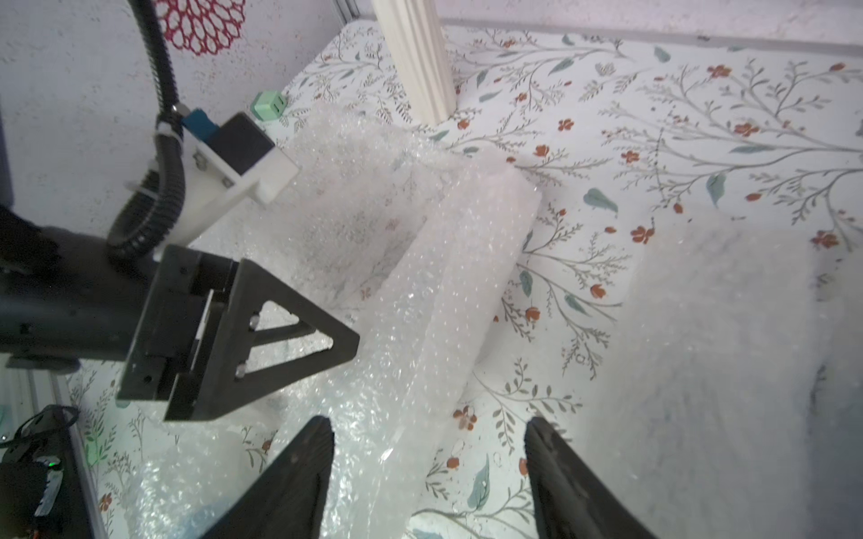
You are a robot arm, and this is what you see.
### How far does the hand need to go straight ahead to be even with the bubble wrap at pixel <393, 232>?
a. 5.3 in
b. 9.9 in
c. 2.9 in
b. 9.9 in

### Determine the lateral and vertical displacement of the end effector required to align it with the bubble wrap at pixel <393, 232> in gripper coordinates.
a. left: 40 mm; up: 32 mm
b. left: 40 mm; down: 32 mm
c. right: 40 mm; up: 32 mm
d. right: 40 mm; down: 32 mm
b. left: 40 mm; down: 32 mm

